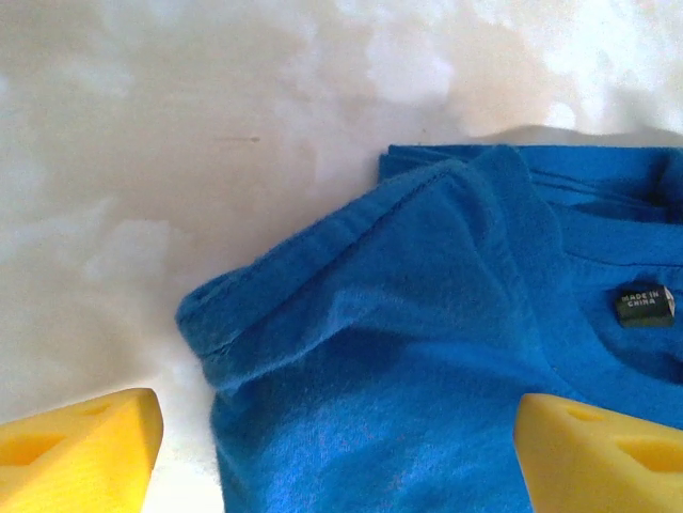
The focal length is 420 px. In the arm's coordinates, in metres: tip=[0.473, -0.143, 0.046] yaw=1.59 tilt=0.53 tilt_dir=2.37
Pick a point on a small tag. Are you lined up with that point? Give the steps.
Small tag: pixel (648, 307)
Going straight down, the gripper lands at: (336, 411)
Gap right in the picture ≈ 0.113 m
Gap up in the picture ≈ 0.014 m
Picture right, in the arm's axes = (cos(yaw), sin(yaw)) = (cos(1.59), sin(1.59)) = (-0.019, 1.000)
Picture up, in the arm's axes = (-sin(yaw), cos(yaw)) = (-1.000, -0.019)
Move = gap right × picture right + gap up × picture up = 0.113 × (-0.019, 1.000) + 0.014 × (-1.000, -0.019) = (-0.016, 0.113) m
Target = tip + move = (0.473, -0.143) + (-0.016, 0.113) = (0.457, -0.030) m
Length of the move = √((-0.016)² + 0.113²) = 0.114 m
Lined up (within 0.02 m)? 0.114 ≥ 0.02, so no
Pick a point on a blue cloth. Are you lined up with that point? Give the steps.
Blue cloth: pixel (370, 355)
Going straight down, the gripper lands at: (336, 411)
Gap right in the picture ≈ 0.009 m
Gap up in the picture ≈ 0.011 m
Picture right, in the arm's axes = (cos(yaw), sin(yaw)) = (cos(1.59), sin(1.59)) = (-0.019, 1.000)
Picture up, in the arm's axes = (-sin(yaw), cos(yaw)) = (-1.000, -0.019)
Move = gap right × picture right + gap up × picture up = 0.009 × (-0.019, 1.000) + 0.011 × (-1.000, -0.019) = (-0.011, 0.009) m
Target = tip + move = (0.473, -0.143) + (-0.011, 0.009) = (0.462, -0.134) m
Length of the move = √((-0.011)² + 0.009²) = 0.014 m
Lined up (within 0.02 m)? 0.014 < 0.02, so yes
